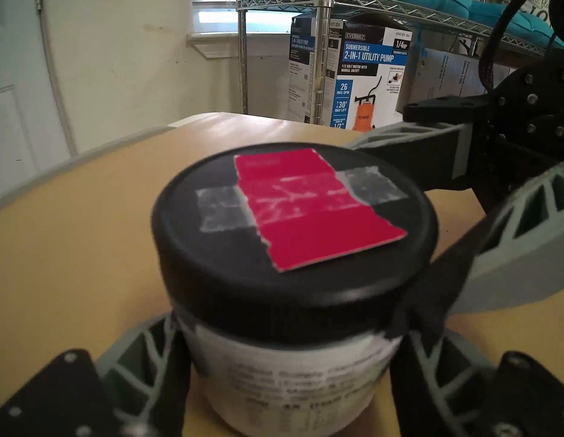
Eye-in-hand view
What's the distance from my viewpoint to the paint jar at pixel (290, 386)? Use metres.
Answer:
around 0.066 meters
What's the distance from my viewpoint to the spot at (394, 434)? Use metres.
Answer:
around 0.094 meters
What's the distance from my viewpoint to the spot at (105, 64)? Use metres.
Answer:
around 0.773 meters
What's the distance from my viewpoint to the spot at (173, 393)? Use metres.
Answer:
around 0.076 meters
